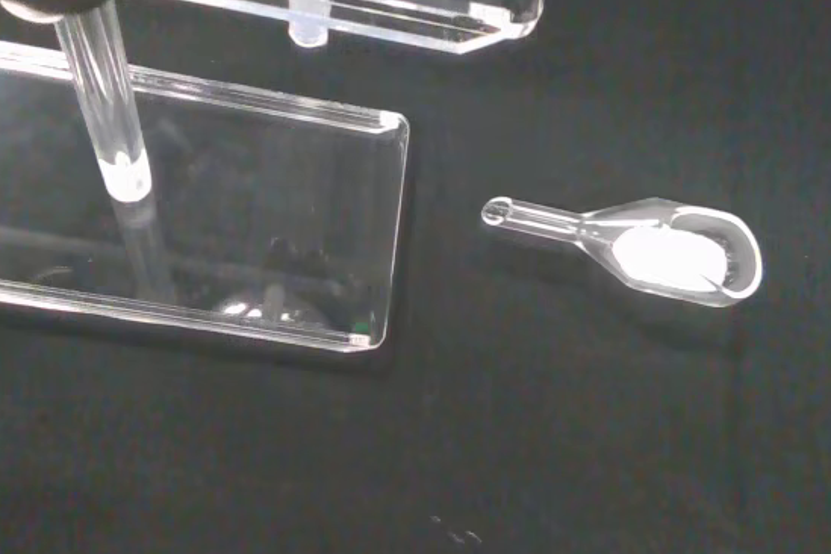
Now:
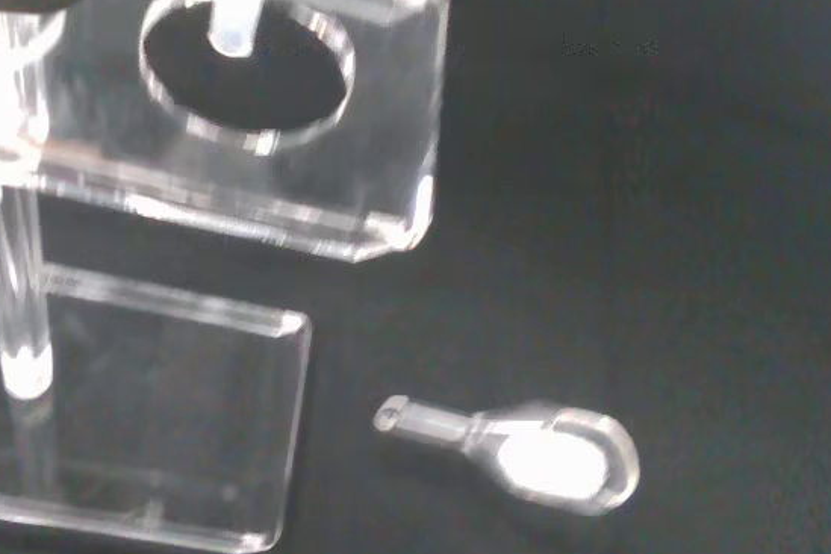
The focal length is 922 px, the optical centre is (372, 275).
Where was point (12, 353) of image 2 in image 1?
[109, 156]
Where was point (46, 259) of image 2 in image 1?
[130, 61]
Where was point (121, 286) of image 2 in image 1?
[212, 87]
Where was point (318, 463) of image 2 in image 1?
[422, 263]
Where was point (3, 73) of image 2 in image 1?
out of view
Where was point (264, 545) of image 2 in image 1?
[371, 343]
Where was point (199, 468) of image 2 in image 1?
[302, 269]
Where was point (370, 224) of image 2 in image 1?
[472, 16]
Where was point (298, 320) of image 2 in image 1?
[397, 119]
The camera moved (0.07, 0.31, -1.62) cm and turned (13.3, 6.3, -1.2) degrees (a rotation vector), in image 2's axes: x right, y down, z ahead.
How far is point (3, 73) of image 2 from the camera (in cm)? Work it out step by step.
Match in image 1: out of view, so can't triangulate
Estimated depth ~ 18.2 cm
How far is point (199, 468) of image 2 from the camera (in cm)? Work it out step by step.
Match in image 1: (302, 269)
Lens distortion: small
With the camera's turn undone = (302, 269) rotated by (-13.3, -6.3, 1.2) degrees = (193, 486)
Shift in y = 486 - 468 = 18 px
Pixels from centre = 486 - 275 = 211 px
Depth = (focal length * move down - pixels from centre * move ahead) / shift = (922 * 0.31 - 211 * (-1.62)) / 18 = (285.82 - (-341.82)) / 18 = 627.64 / 18 = 34.9 cm
